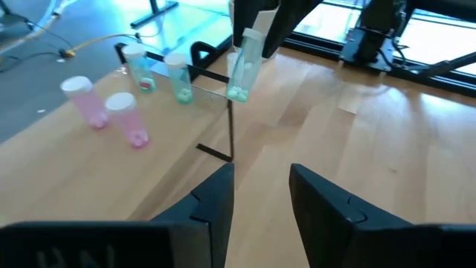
Could a small leftward step, from the camera's view, help line the gripper up with the pink bottle near (76, 85)?
Answer: yes
For the pale round bottle cap near (121, 101) to switch to the other side of the gripper, must it move left or right in the camera's view?
Answer: right
